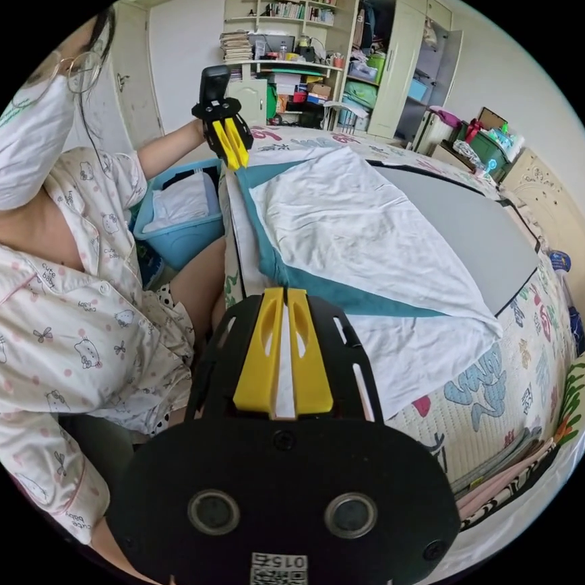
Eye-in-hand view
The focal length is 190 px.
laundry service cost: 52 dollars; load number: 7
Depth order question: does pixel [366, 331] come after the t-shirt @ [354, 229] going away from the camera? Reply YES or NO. NO
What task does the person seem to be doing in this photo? Folding laundry on a bed
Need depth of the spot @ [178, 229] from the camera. 0.674 m
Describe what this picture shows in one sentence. A person in patterned pajamas uses black grippers with yellow fingers near a white cloth and a teal cloth spread on a bed, with a cluttered desk and an open wardrobe in the background.
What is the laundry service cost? 52 dollars
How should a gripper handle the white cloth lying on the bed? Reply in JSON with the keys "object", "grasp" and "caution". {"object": "white cloth", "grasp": "pinch an edge or corner between the fingertips", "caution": "lift slowly to avoid bunching it or dragging the cloth beneath"}
